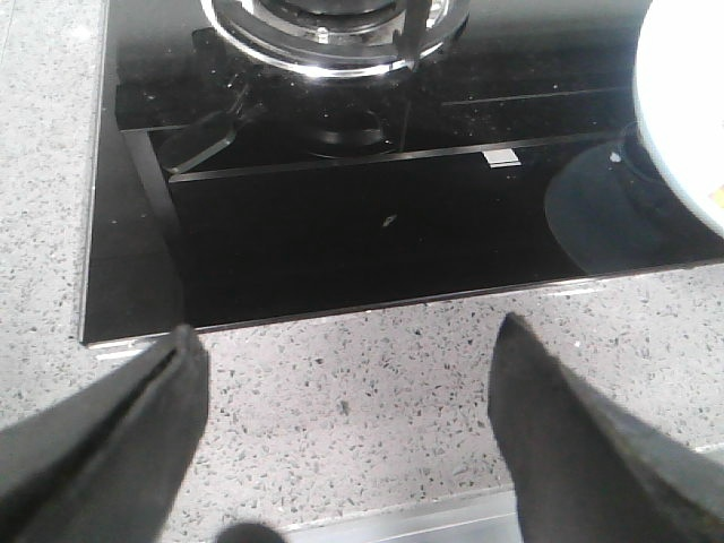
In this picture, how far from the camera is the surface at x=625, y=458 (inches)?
2.9
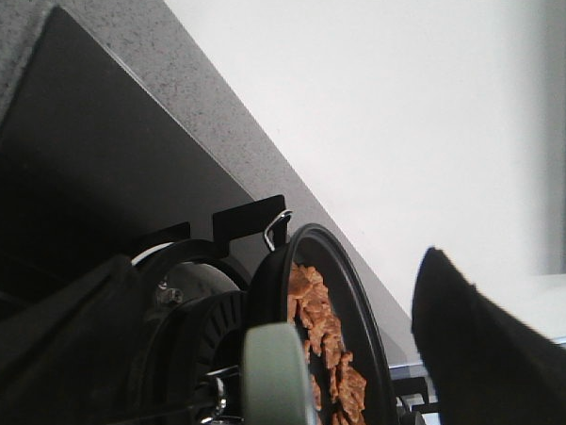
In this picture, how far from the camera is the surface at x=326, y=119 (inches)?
17.7
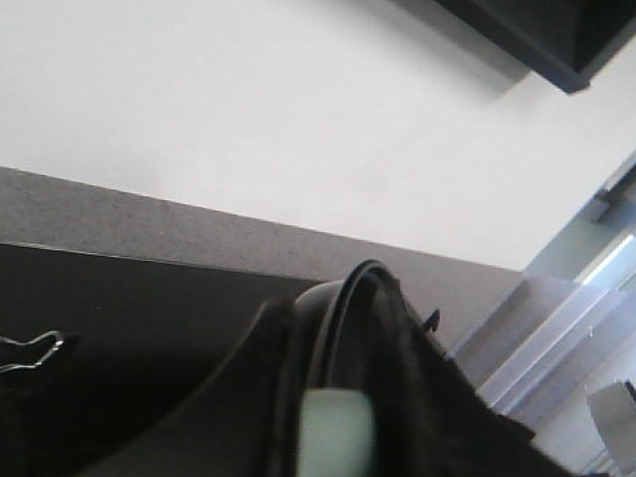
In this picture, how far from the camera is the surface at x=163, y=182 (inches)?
25.4
